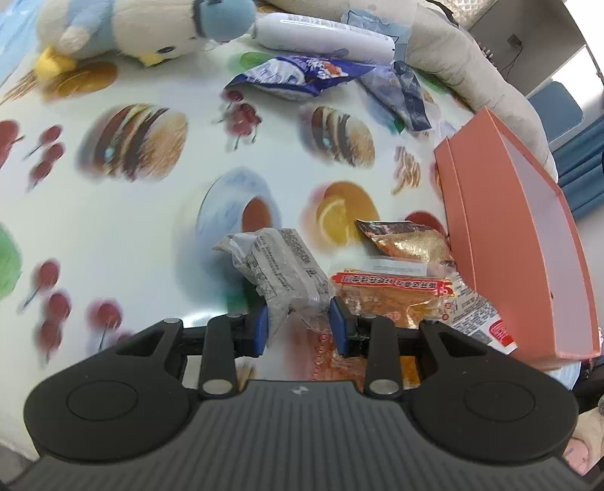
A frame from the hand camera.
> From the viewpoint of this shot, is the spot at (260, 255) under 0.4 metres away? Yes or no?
yes
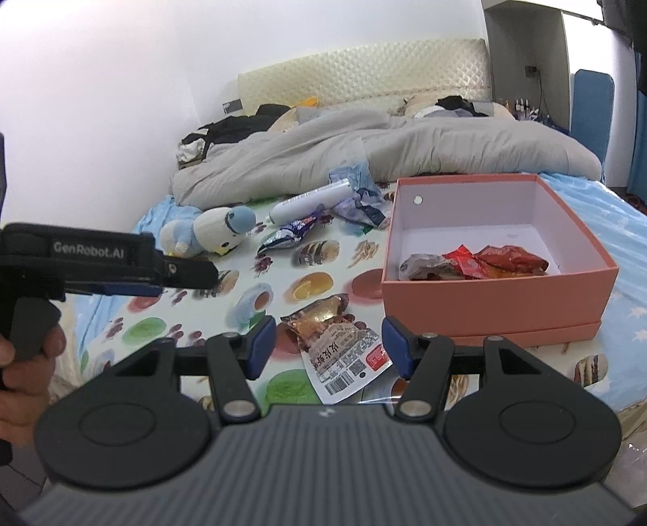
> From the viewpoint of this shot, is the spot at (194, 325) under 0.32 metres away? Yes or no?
no
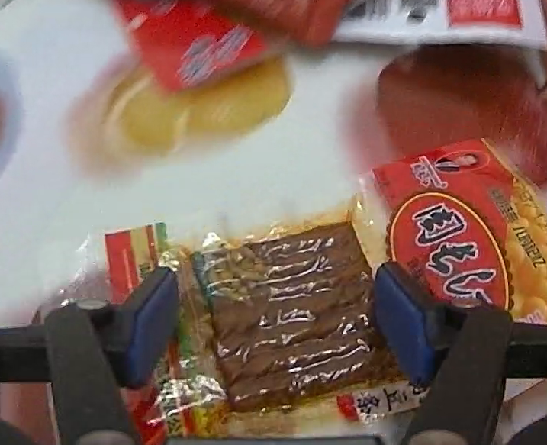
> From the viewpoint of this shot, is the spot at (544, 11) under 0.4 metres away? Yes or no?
yes
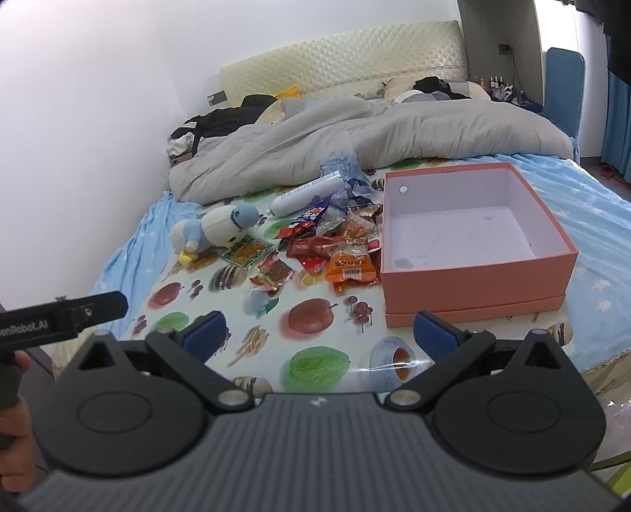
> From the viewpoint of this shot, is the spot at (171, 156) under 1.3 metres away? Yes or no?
no
